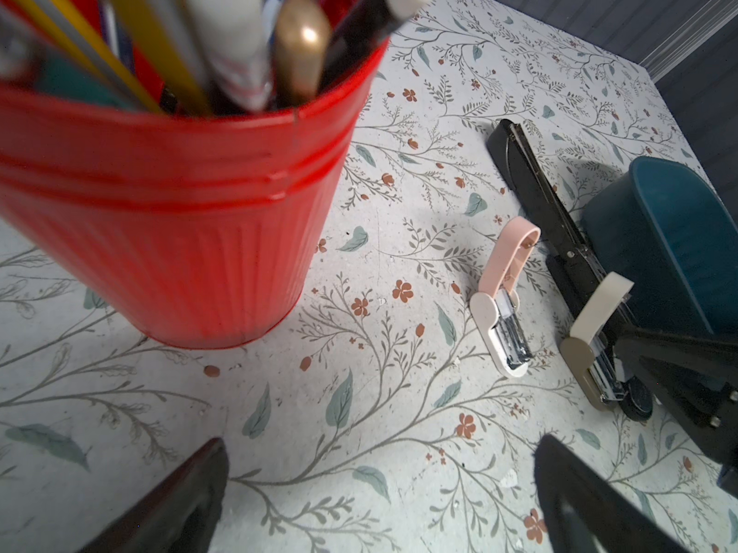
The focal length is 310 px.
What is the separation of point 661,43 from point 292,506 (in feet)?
3.142

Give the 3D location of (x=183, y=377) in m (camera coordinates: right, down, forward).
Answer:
(-0.096, 0.049, 0.166)

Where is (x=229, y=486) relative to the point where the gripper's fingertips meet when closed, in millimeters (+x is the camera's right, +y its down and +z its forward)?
(-71, 46, 62)

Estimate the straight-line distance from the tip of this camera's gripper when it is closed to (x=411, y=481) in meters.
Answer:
0.114

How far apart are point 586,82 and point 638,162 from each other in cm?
27.1

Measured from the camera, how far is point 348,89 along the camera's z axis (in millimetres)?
59

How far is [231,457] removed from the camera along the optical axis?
160 millimetres

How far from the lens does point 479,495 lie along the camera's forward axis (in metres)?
0.196

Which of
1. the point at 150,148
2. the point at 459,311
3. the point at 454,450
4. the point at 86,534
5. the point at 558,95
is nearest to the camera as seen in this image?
the point at 150,148

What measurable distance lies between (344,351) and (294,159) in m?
0.153

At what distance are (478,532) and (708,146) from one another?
808mm

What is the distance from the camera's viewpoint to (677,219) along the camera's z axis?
1.197ft

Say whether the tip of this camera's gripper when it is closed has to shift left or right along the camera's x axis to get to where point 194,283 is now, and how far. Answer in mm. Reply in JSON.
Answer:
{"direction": "left", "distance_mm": 52}

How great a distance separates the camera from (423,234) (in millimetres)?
256

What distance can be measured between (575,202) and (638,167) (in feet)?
0.211

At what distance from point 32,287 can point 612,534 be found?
0.239 metres

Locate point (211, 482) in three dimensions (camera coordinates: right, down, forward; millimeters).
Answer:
(-43, 53, 87)

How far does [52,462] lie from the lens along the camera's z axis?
0.139 meters

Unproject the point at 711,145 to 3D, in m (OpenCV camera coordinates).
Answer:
(0.663, -0.238, 0.575)

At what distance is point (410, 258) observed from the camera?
0.242 metres

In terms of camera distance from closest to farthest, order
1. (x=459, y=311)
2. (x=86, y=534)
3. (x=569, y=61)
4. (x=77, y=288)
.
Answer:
1. (x=86, y=534)
2. (x=77, y=288)
3. (x=459, y=311)
4. (x=569, y=61)

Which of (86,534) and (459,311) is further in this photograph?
(459,311)

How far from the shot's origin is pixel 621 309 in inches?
10.44

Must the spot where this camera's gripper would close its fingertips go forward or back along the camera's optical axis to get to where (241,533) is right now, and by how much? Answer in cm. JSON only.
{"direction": "forward", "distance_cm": 5.7}

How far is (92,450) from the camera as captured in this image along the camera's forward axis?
145mm

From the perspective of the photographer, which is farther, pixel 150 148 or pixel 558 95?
pixel 558 95

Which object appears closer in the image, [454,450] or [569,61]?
[454,450]
